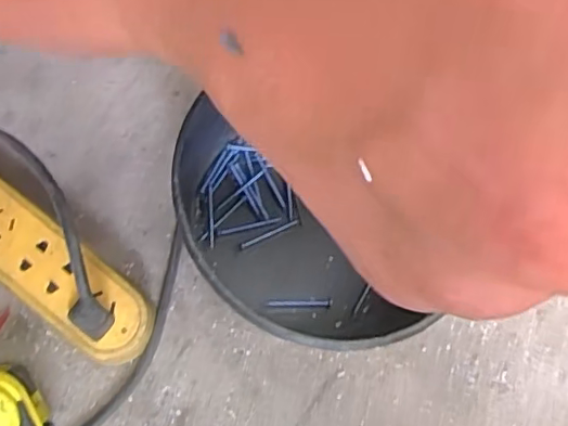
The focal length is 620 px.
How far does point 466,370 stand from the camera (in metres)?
0.449

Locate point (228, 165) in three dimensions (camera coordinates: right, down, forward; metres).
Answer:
(-0.041, -0.035, 0.453)

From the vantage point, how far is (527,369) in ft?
1.488

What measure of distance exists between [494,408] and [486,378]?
0.019 meters

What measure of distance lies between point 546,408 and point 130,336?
11.17 inches

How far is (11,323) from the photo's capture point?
412 millimetres

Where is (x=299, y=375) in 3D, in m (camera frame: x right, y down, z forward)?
(0.010, 0.110, 0.432)

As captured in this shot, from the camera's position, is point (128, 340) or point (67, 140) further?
point (67, 140)

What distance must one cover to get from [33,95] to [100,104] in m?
0.051

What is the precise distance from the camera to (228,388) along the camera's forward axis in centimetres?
42.3

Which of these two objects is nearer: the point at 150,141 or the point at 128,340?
the point at 128,340

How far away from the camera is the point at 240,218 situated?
17.56 inches

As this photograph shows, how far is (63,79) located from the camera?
456 millimetres

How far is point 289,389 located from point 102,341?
0.130 meters

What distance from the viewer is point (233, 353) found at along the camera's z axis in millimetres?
429

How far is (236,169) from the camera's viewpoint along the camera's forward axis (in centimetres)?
45.3

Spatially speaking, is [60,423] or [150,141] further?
[150,141]

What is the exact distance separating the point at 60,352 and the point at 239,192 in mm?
165

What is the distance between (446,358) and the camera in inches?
17.68

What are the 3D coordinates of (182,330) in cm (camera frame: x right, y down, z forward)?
(-7.0, 8.0, 42.9)

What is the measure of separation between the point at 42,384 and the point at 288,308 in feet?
0.562
